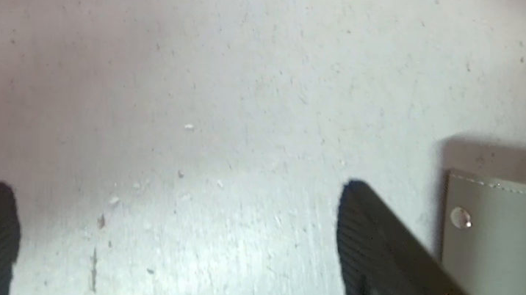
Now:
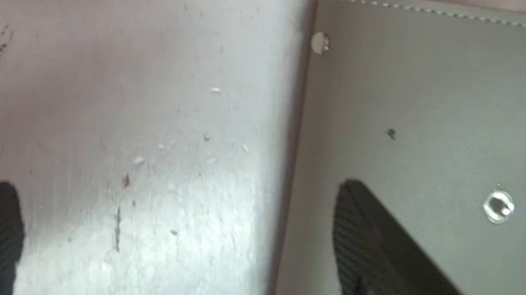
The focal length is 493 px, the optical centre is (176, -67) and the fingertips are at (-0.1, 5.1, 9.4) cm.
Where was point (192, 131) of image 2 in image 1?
[166, 169]
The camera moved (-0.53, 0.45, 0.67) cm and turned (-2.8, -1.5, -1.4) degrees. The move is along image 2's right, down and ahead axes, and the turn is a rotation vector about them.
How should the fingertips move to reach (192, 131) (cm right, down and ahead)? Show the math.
Match in image 1: (166, 169)
Lens distortion: small
Without the rotation = (166, 169) rotated by (2.8, 1.5, 1.4) degrees = (174, 140)
Shift in x = 174 − 192 = -18 px
Pixels from centre = 174 − 176 = -2 px
Depth = (focal length × move right − pixels from centre × move ahead) / shift = (493 × (-0.53) − (-2) × 0.67) / (-18) = (-261.29 − (-1.34)) / (-18) = -259.95 / (-18) = 14.4 cm
Right of the camera ≈ 0.5 cm
Down from the camera ≈ 5.4 cm
From the fingertips = (right, down, depth) − fingertips = (0.5, 5.4, 14.4) − (-0.1, 5.1, 9.4) = (0.6, 0.3, 5.0) cm
Between the fingers? no
